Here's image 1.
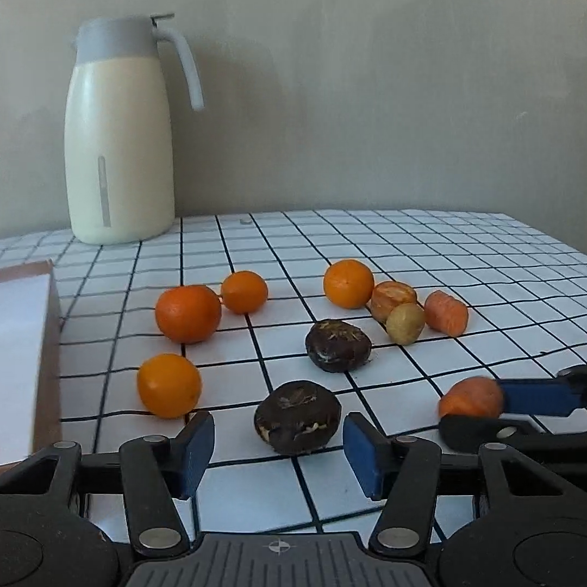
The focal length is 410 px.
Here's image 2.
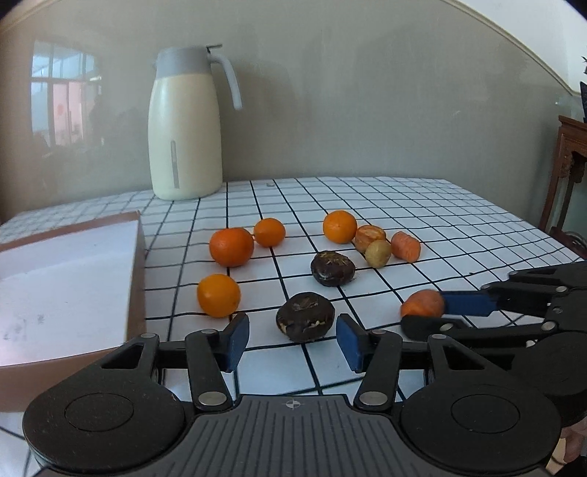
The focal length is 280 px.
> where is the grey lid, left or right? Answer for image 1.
Left.
